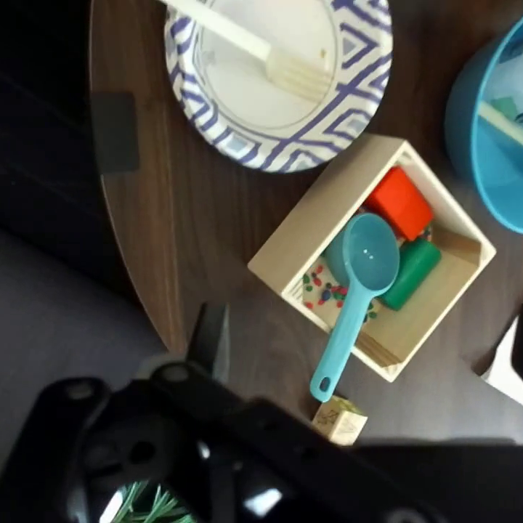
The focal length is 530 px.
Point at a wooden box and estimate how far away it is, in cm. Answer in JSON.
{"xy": [302, 229], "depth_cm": 37.4}
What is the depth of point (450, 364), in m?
0.527
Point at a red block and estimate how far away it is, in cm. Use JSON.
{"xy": [400, 203], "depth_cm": 39.7}
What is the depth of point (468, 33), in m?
0.417
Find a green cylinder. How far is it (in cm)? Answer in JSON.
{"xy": [413, 274], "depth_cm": 43.1}
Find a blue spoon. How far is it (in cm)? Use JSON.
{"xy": [342, 337], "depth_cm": 37.1}
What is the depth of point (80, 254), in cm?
132.1
